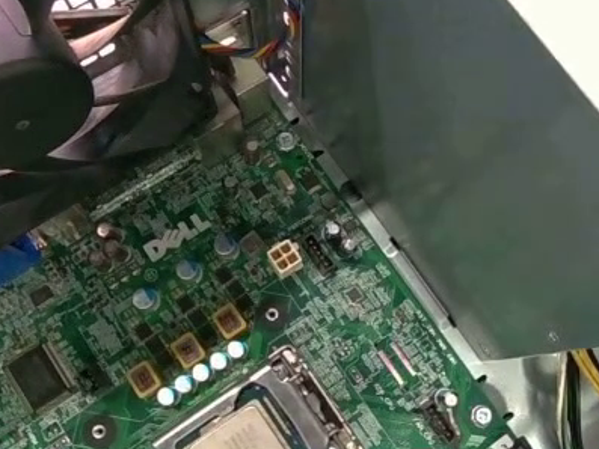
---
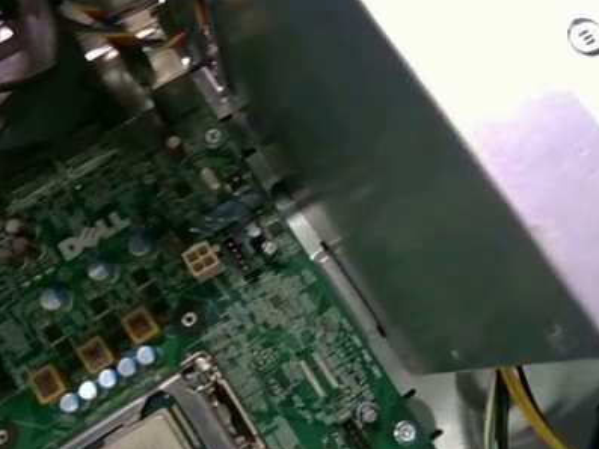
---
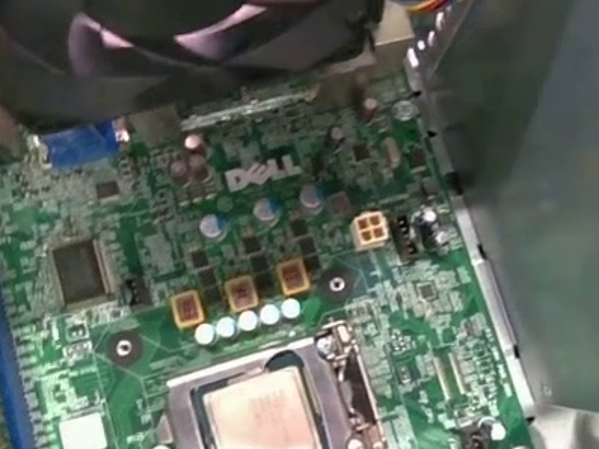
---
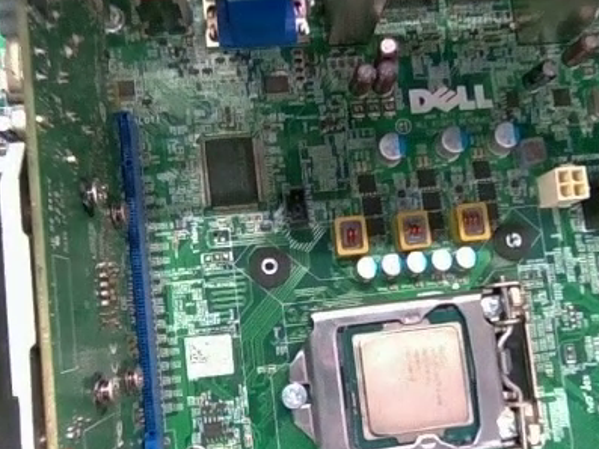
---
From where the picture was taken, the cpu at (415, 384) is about 167 mm away.
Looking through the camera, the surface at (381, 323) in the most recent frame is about 170 mm away.
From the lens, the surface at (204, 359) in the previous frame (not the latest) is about 202 mm away.
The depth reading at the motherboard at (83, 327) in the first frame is 226 mm.
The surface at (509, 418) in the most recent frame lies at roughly 170 mm from the camera.
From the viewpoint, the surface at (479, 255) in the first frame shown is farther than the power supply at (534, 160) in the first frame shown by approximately 54 mm.
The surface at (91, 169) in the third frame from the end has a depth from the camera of 234 mm.
